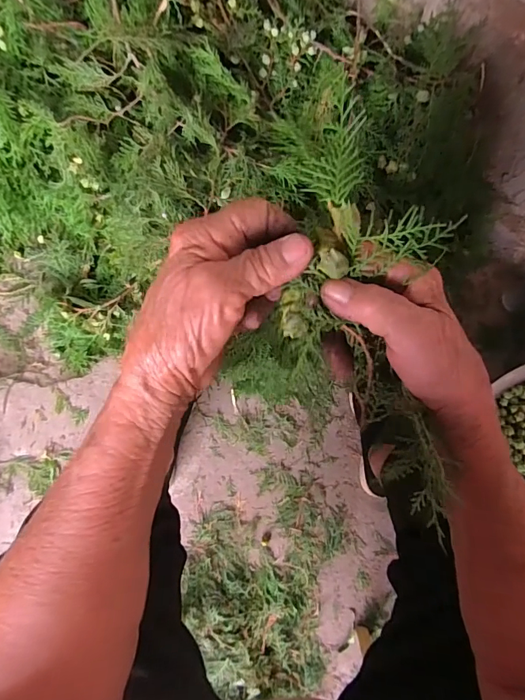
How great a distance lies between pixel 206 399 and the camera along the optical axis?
2.382 feet

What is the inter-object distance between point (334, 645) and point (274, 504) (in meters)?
0.26

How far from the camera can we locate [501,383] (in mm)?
623

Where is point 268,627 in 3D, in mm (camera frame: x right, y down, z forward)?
(12, 464, 685)

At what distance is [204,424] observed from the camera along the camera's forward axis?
0.72 metres

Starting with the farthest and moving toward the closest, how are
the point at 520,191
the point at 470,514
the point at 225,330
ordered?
the point at 520,191 → the point at 470,514 → the point at 225,330

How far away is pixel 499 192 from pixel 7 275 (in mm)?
862

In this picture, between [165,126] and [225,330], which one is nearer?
[225,330]

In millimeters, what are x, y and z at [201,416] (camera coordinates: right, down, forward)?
(-102, 116, 721)

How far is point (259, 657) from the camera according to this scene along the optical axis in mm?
675

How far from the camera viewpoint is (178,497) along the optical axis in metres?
0.71

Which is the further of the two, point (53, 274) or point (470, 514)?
point (53, 274)

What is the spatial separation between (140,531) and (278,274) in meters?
0.17

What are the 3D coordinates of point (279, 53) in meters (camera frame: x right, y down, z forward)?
(0.029, -0.446, 0.631)

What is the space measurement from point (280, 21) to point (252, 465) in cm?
70.4

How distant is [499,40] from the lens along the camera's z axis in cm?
53.7

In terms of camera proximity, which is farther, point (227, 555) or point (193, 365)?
point (227, 555)

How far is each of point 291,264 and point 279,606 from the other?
67.8 centimetres

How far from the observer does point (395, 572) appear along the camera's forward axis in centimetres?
40.7

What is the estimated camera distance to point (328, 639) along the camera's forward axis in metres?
0.70

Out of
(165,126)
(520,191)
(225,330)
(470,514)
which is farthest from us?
(520,191)

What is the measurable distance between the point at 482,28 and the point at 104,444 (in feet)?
2.28

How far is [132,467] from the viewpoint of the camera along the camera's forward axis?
222 mm
